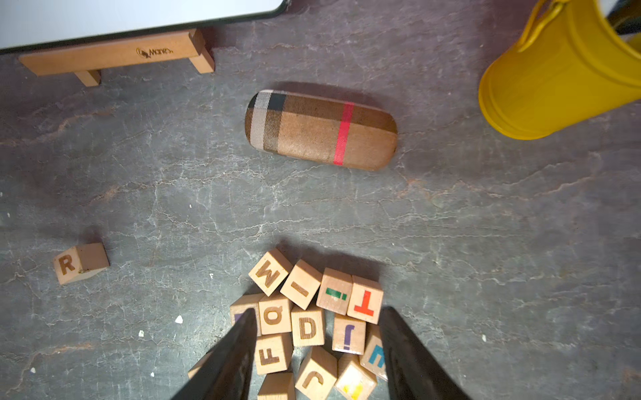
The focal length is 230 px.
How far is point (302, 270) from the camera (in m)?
0.222
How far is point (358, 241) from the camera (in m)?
0.248
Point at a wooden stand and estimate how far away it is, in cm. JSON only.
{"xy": [85, 59], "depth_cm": 23.8}
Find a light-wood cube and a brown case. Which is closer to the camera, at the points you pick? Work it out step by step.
Light-wood cube: pixel (83, 260), depth: about 24.9 cm
Brown case: pixel (328, 131), depth: about 22.3 cm
Depths: 22.3 < 24.9
Answer: brown case
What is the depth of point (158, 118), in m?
0.284
